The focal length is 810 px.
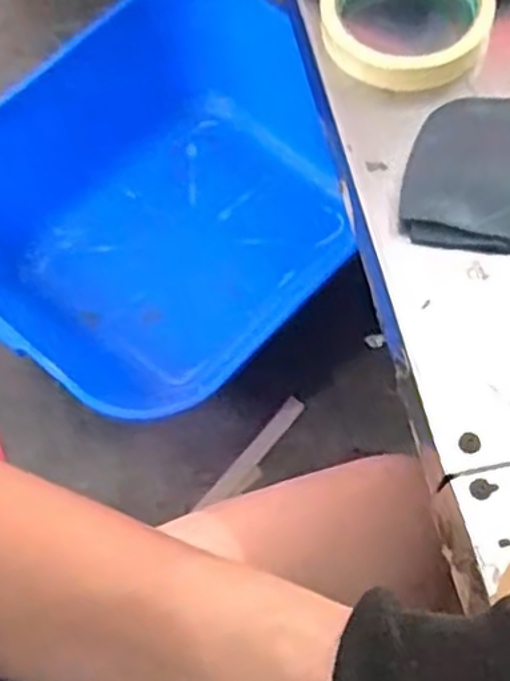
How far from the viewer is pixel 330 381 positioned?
3.735ft

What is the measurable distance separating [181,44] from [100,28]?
0.115 metres

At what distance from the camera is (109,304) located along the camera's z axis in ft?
4.138

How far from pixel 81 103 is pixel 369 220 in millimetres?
950

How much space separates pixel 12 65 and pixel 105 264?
0.423 metres

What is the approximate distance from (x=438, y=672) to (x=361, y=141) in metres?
0.318

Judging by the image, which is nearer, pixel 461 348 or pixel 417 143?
pixel 461 348

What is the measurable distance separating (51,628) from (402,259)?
24.6 centimetres

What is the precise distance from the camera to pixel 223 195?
130.9 centimetres

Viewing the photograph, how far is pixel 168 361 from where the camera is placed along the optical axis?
1230 millimetres

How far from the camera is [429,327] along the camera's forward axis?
1.290ft

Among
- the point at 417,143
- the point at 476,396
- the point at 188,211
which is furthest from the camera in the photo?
the point at 188,211

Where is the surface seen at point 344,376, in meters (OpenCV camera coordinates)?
(0.127, 0.054, 1.131)

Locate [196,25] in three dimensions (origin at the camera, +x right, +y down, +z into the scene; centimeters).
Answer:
(-7.8, -44.8, 128.8)

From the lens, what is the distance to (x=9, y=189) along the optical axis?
1.246m

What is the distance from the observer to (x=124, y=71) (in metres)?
1.288

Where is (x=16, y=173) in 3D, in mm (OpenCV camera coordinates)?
(-335, -228, 1252)

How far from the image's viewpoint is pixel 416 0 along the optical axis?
1.633ft

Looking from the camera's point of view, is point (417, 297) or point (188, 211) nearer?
point (417, 297)

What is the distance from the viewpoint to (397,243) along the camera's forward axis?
414 millimetres

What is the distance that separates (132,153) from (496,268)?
0.993 metres

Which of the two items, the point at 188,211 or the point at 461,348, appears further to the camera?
the point at 188,211

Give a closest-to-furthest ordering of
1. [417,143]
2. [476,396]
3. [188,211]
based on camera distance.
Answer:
[476,396], [417,143], [188,211]
